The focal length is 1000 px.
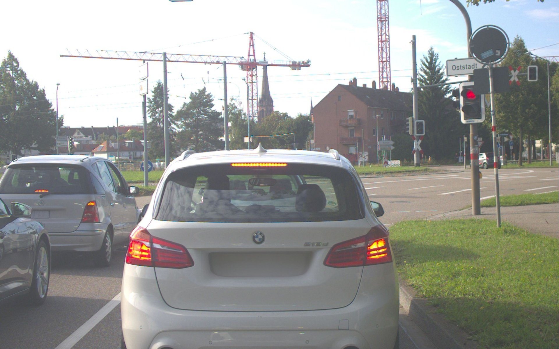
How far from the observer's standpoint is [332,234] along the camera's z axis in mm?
5840

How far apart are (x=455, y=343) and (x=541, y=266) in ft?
14.1

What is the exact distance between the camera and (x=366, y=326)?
5822 mm

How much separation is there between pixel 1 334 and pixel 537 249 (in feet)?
25.2

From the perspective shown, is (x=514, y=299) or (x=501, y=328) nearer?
(x=501, y=328)

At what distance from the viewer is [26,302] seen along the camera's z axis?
1001 centimetres

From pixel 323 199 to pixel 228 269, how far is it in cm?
69

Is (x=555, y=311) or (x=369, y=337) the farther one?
(x=555, y=311)

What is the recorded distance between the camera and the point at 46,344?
27.1 ft

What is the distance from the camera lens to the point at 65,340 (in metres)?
8.40

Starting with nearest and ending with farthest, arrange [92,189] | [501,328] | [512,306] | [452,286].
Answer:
[501,328], [512,306], [452,286], [92,189]

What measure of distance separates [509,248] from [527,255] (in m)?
0.70

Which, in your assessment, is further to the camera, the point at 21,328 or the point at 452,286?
the point at 452,286

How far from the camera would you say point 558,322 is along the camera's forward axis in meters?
7.88

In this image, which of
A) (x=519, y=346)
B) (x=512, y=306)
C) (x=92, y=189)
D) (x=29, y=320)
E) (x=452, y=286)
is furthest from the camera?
(x=92, y=189)

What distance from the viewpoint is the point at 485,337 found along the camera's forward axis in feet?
24.6

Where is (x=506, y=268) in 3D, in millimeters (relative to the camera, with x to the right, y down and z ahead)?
(2642, 1122, 11535)

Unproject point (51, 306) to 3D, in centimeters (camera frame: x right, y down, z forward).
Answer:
(-233, 138, 1027)

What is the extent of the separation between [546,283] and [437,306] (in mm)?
1423

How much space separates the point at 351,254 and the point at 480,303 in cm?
361

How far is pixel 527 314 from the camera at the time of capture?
8.37 m

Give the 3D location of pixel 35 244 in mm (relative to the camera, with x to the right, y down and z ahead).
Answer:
(-2315, 696, 9554)

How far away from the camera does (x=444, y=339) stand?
25.9 feet
